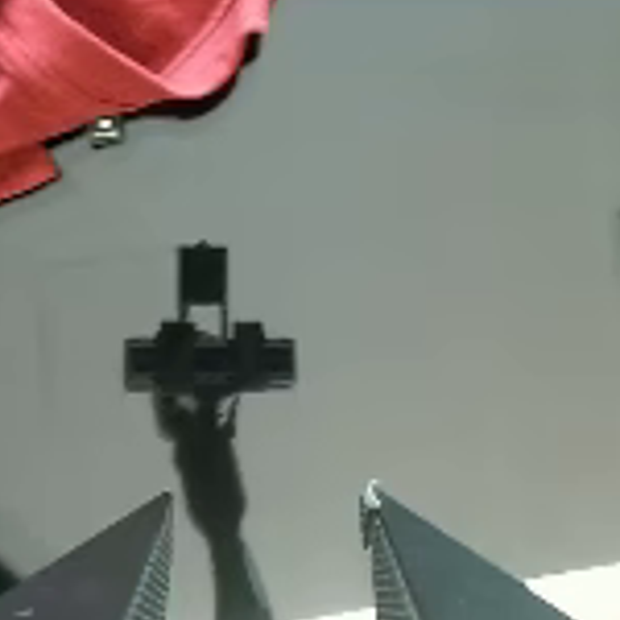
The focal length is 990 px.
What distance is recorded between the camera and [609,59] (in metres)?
0.45

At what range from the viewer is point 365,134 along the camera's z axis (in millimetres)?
443

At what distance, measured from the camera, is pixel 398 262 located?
1.460ft

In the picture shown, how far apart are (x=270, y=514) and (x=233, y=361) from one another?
72 millimetres

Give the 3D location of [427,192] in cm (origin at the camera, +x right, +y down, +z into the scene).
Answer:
(5.2, -5.2, 44.6)

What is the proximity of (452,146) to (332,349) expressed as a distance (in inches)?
4.10

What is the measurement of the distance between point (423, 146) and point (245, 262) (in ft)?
0.31

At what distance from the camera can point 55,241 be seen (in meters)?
0.43

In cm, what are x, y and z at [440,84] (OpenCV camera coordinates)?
(5.7, -9.9, 44.5)

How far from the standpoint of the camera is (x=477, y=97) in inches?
17.58

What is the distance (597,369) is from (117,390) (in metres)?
0.21

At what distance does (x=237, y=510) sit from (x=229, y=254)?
0.12 m

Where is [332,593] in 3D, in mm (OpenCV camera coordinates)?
(10, 129, 447)

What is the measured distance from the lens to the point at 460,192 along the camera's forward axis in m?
0.45

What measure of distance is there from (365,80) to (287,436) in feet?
0.53

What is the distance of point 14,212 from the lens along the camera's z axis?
43.3 centimetres

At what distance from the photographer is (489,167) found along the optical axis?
448 millimetres

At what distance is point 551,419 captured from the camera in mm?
452
